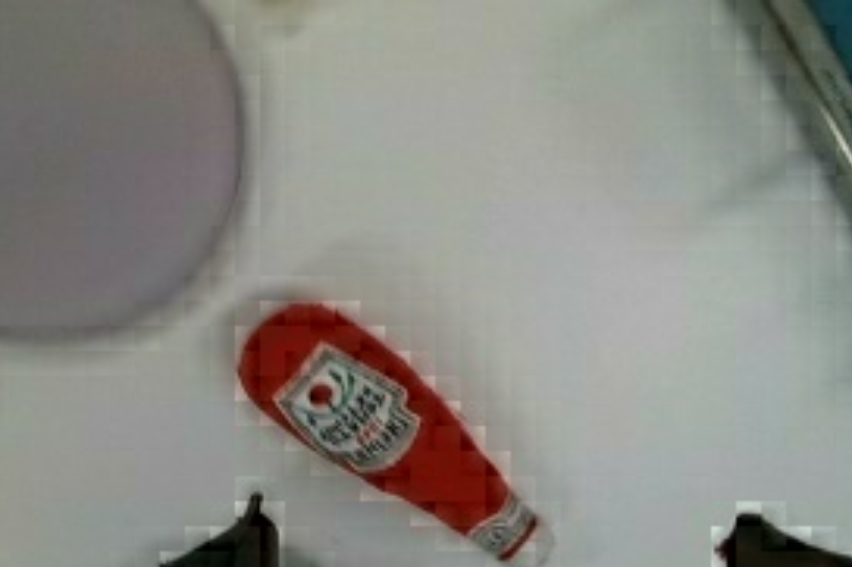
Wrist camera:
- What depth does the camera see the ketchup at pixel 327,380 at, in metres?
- About 0.514 m
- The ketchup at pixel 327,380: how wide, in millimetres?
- About 57 mm
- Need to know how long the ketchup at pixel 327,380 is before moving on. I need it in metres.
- About 0.188 m
